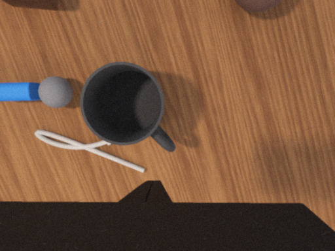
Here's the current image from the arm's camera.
measured depth of the mug located at x=124, y=105	12.7 inches
d(the mug located at x=124, y=105, the ball located at x=55, y=91)	3.3 inches
the spot at x=65, y=38 distance from viewpoint	12.3 inches
depth excess of the spot at x=269, y=187 over the ball located at x=55, y=91	2.5 inches
the spot at x=269, y=187 distance from the spot at x=82, y=46	12.9 inches
the charger located at x=19, y=91 depth value	11.4 inches
range to the spot at x=262, y=53	12.6 inches
